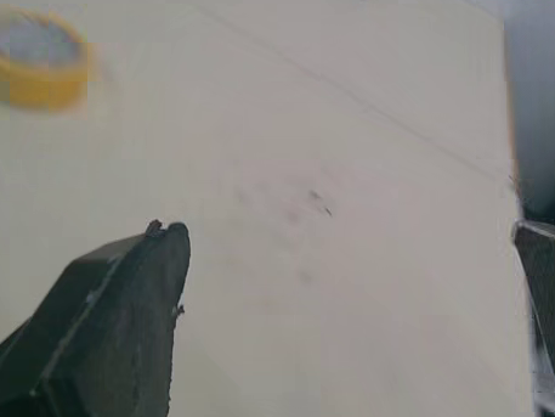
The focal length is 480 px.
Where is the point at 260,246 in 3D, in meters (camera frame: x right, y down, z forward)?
(-0.008, 0.018, 0.225)

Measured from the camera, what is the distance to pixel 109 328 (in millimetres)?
61

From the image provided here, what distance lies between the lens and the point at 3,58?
0.222 meters

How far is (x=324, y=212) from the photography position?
10.20 inches

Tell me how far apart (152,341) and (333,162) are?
0.751 ft

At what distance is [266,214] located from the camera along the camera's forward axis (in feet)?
0.794

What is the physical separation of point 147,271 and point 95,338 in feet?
0.061

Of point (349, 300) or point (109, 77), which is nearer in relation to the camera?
point (349, 300)

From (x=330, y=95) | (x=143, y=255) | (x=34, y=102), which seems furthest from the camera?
(x=330, y=95)

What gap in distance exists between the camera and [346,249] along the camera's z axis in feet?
0.804

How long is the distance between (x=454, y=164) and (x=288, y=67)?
0.146 meters

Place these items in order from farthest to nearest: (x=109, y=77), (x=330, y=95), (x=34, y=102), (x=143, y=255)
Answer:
(x=330, y=95)
(x=109, y=77)
(x=34, y=102)
(x=143, y=255)

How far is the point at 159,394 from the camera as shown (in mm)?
82

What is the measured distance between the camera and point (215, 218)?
22.8 cm

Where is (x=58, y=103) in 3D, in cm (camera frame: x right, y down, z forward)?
(-10.0, -4.8, 23.0)

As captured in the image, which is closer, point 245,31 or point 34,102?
point 34,102

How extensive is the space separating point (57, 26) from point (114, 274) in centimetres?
22.3

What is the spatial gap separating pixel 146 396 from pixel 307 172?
21.3 centimetres

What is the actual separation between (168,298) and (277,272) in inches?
5.15

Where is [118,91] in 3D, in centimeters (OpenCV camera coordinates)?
(-8.4, -6.2, 26.4)

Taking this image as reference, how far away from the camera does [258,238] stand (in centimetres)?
22.8

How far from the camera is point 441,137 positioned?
37.7 centimetres
